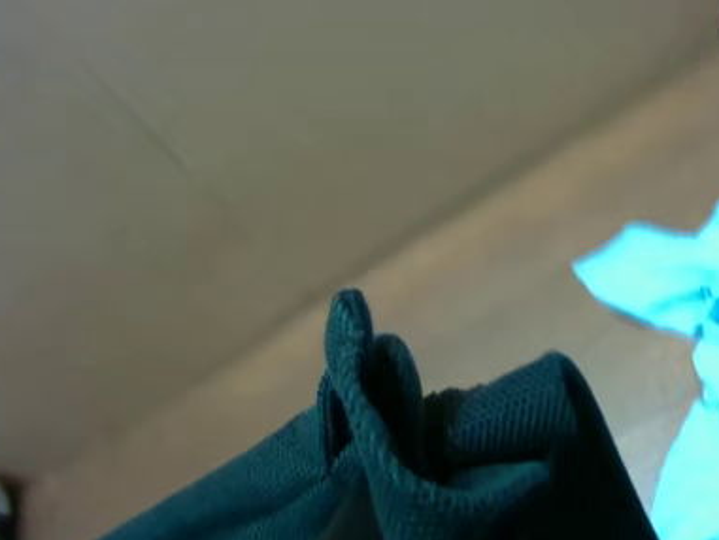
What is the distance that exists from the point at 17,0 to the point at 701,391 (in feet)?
2.187

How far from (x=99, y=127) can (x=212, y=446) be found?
395mm

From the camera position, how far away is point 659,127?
2.336ft

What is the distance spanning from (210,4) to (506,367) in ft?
1.488

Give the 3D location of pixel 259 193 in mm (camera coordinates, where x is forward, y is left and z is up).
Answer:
(710, 111, 88)

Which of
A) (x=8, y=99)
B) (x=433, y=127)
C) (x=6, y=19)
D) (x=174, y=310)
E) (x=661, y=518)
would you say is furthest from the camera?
(x=174, y=310)

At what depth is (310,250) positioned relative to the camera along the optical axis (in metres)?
0.782

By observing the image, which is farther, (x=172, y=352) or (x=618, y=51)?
(x=172, y=352)

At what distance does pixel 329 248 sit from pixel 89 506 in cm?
44.6

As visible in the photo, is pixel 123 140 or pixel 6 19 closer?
pixel 6 19

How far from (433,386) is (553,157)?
1.126 ft

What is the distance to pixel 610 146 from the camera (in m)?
0.735

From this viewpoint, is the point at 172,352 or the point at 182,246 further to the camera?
the point at 172,352

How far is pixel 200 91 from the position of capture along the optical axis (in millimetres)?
618

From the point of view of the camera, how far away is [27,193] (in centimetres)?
63.2

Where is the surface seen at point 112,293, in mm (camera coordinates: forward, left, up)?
(734, 280, -26)

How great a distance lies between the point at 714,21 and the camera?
0.740 meters

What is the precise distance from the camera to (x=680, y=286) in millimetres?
563

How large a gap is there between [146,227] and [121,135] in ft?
0.369

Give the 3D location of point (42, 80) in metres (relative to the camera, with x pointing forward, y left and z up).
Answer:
(0.571, 0.282, 0.171)

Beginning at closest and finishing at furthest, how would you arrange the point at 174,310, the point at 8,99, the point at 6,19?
the point at 6,19 < the point at 8,99 < the point at 174,310

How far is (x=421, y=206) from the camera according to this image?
2.591 ft

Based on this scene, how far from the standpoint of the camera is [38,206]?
2.111 feet
